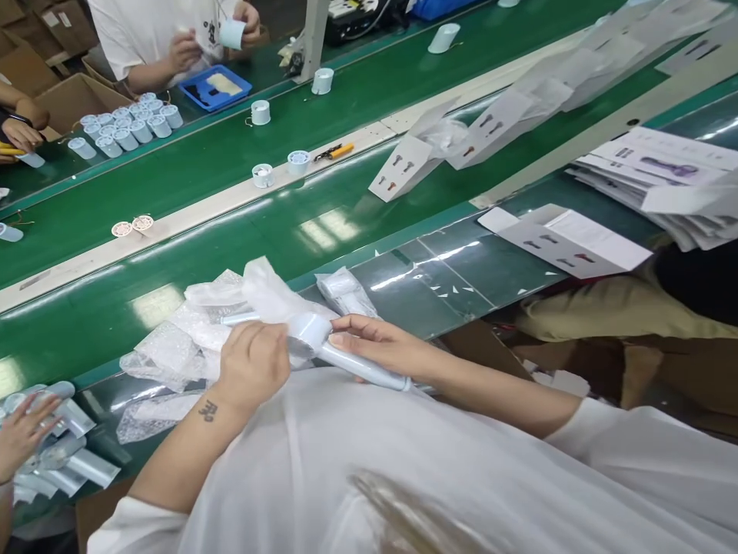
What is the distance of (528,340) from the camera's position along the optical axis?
5.747 feet

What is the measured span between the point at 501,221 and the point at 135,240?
0.90 m

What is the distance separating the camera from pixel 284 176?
640 mm

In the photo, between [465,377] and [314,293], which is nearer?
[465,377]

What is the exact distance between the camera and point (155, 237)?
472 mm

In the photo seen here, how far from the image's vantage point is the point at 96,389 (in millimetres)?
370

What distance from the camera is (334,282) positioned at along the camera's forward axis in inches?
20.82

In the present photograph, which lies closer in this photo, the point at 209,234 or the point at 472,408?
the point at 472,408

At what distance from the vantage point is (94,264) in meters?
0.39

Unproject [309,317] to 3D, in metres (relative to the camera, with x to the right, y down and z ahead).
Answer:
(-0.066, 0.068, 0.308)

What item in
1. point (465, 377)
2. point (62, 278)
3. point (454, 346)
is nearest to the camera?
point (465, 377)

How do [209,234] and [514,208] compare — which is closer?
[209,234]

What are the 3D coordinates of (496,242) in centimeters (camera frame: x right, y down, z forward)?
(26.2, -10.7, 77.8)

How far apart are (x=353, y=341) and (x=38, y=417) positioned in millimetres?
612

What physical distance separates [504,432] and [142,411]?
0.58m

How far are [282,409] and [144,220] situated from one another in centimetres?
61.2

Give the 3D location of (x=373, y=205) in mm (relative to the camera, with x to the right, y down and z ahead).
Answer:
(8, -252, 736)

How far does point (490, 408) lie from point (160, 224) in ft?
2.45

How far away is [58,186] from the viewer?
1.328 feet

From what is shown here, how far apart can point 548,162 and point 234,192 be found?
62.6 centimetres

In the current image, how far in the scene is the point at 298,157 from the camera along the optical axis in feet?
2.01

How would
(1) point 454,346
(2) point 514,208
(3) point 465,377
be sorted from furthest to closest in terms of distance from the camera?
(1) point 454,346, (2) point 514,208, (3) point 465,377

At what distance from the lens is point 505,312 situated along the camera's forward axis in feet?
3.77
